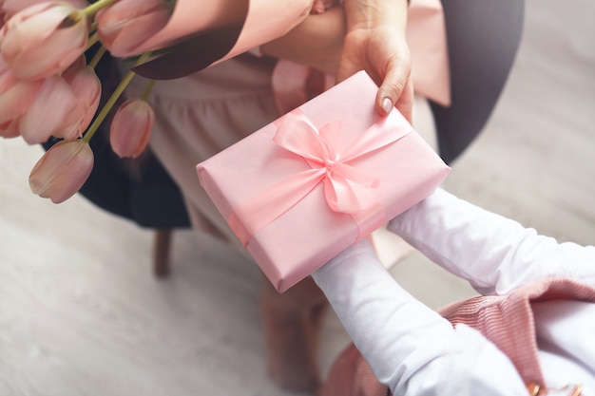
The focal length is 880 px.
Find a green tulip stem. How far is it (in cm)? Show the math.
Location: (113, 100)
Edges: (84, 141), (146, 52)
Apparent span = sqrt((146 - 84)^2 + (141 - 52)^2) = 108 px
Real span ≈ 10.4 cm
Distance = focal length * real span / apparent span = 880 * 10.4 / 108 = 84.7 cm
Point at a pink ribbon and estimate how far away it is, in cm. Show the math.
Location: (320, 171)
Edges: (227, 220), (406, 133)
Apparent span = sqrt((406 - 227)^2 + (220 - 133)^2) = 199 px
Real span ≈ 19.6 cm
Distance = focal length * real span / apparent span = 880 * 19.6 / 199 = 86.7 cm
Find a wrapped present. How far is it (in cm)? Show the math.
Location: (320, 179)
Edges: (227, 221), (417, 134)
Apparent span = sqrt((417 - 227)^2 + (221 - 134)^2) = 209 px
Real span ≈ 20.7 cm
Distance = focal length * real span / apparent span = 880 * 20.7 / 209 = 87.2 cm
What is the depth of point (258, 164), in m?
0.877
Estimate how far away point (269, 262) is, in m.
0.846
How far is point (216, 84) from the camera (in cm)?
110.7
